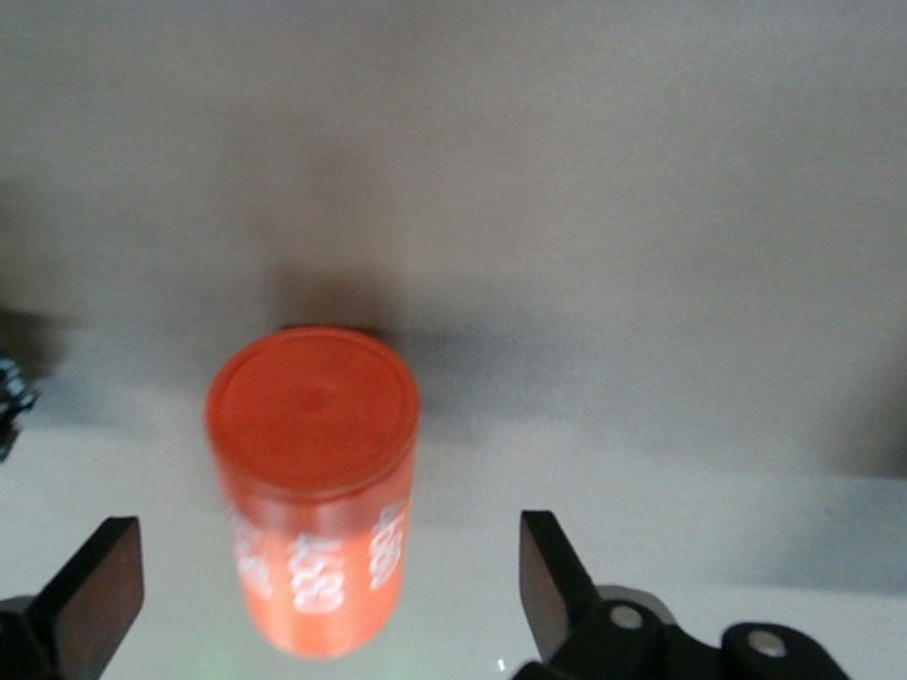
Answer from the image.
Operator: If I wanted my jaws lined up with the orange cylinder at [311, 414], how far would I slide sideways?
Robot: I need to move sideways to line up with the orange cylinder at [311, 414], and the move is 0.003 m left.
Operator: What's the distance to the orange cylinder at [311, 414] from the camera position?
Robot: The depth of the orange cylinder at [311, 414] is 0.138 m.
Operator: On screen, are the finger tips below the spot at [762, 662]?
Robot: No.
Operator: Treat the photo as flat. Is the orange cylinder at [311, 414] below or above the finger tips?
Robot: The orange cylinder at [311, 414] appears above the finger tips in the photo.
